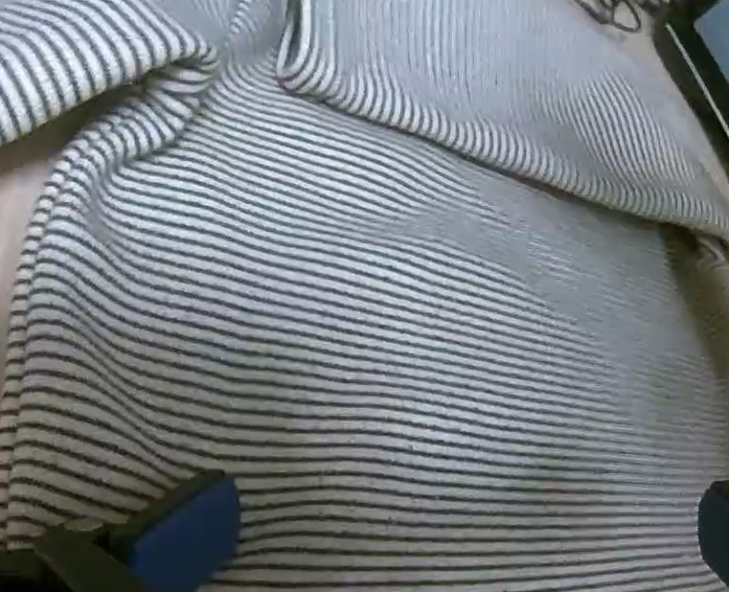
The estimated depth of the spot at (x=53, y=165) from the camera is 16.7 cm.
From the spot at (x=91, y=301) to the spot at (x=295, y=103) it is 10.3 cm.
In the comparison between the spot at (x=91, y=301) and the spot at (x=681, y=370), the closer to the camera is the spot at (x=91, y=301).
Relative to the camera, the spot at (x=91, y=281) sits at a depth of 15.6 cm.
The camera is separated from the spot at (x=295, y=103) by 22.5 cm.
